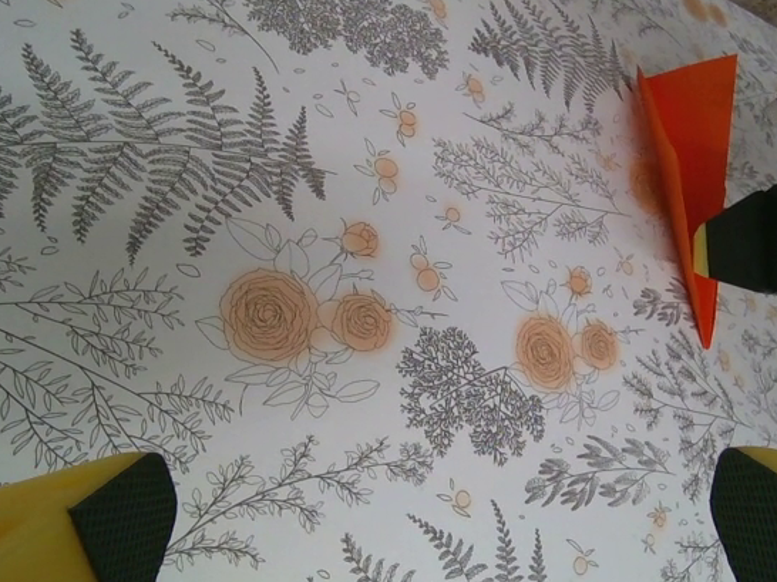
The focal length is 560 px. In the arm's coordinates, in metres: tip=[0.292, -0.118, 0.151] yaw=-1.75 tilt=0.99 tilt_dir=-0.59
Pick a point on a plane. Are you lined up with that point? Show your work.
Plane: at (689, 144)
Going straight down, the gripper lands at: (247, 499)
Error right in the image ≈ 0.273 m
Error up in the image ≈ 0.236 m
Image right, in the arm's axes = (cos(yaw), sin(yaw)) = (cos(-1.75), sin(-1.75)) = (-0.178, -0.984)
Image up, in the arm's axes = (-sin(yaw), cos(yaw)) = (0.984, -0.178)
Move = error right × image right + error up × image up = 0.273 × (-0.178, -0.984) + 0.236 × (0.984, -0.178) = (0.184, -0.311) m
Target = tip + move = (0.292, -0.118) + (0.184, -0.311) = (0.476, -0.429) m
Length of the move = √(0.184² + (-0.311)²) = 0.361 m
Lined up (within 0.02 m)? 0.361 ≥ 0.02, so no
